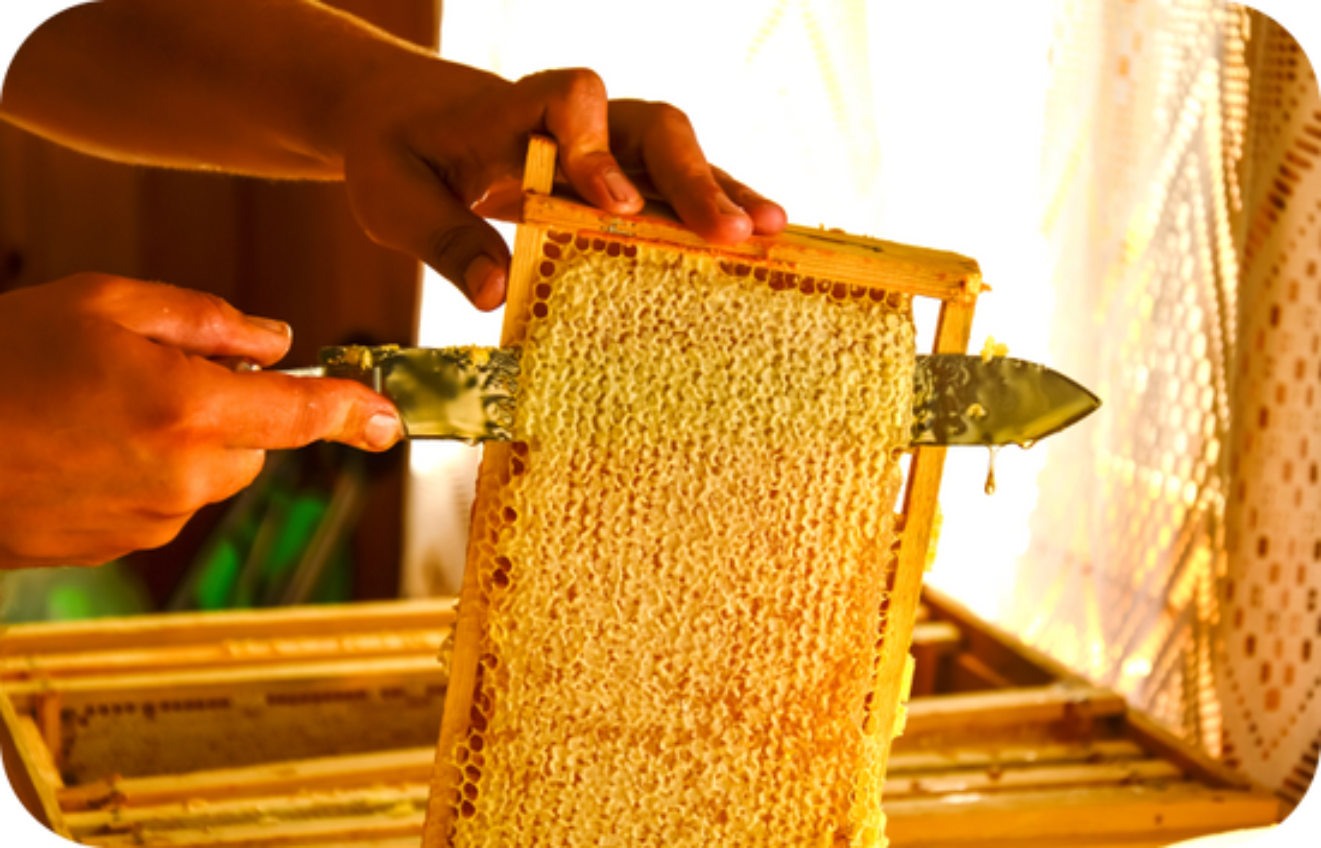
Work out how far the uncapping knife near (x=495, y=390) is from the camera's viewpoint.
66.7cm
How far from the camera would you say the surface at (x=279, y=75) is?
87.7cm
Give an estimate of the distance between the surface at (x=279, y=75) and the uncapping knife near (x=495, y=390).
31.1cm
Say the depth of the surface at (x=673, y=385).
67.8cm
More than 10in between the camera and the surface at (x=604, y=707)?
Yes
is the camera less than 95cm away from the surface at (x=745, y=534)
Yes
